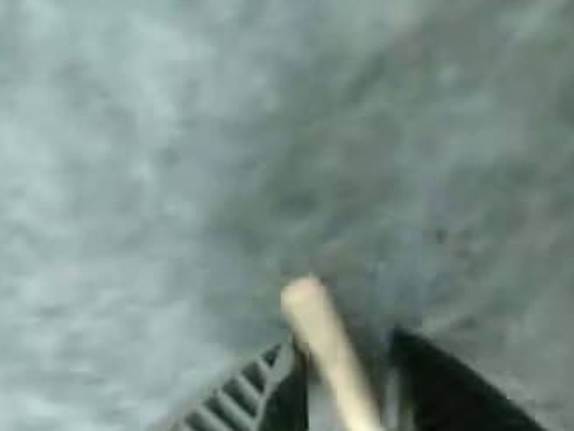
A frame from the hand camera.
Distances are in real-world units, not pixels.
pixel column 339, row 385–pixel column 354, row 80 distance: 48 millimeters
pixel column 320, row 195 camera distance: 115 millimeters
pixel column 339, row 385 camera range: 124 millimeters
pixel column 18, row 119 depth (from camera): 116 millimeters
estimated depth of pixel column 511, row 403: 102 millimeters
pixel column 445, row 276 to pixel column 320, row 195 dist: 23 millimeters
